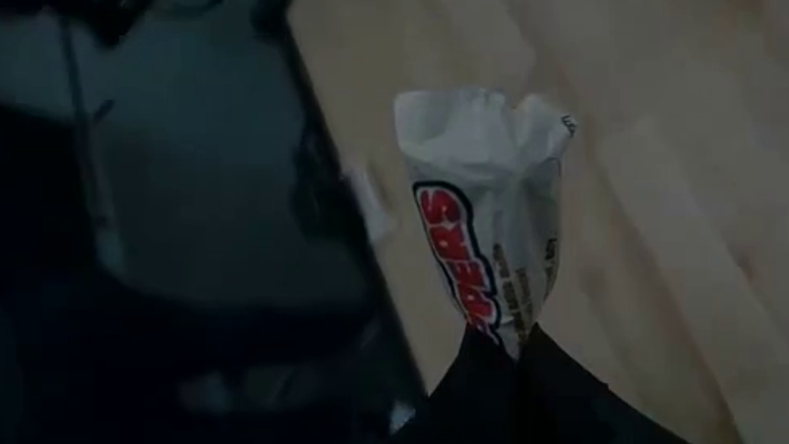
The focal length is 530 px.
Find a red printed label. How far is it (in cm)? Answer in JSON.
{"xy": [445, 208], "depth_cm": 8.7}
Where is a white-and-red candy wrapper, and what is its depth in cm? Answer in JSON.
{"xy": [483, 148], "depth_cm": 8.6}
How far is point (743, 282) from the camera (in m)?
0.313
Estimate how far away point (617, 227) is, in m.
0.353
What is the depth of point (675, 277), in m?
0.333
